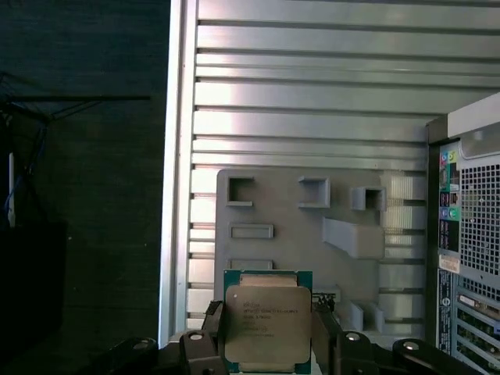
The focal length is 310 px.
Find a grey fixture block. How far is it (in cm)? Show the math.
Location: (362, 241)
Opposite edges: (350, 256), (355, 224)
Apparent size = √((355 - 350)² + (256 - 224)²) = 32 px
Physical size ≈ 2.9 cm
Distance = focal length · physical size / apparent size = 310 · 2.9 / 32 = 28.1 cm
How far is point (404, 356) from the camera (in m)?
0.103
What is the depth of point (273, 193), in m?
0.411
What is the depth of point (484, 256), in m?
0.319
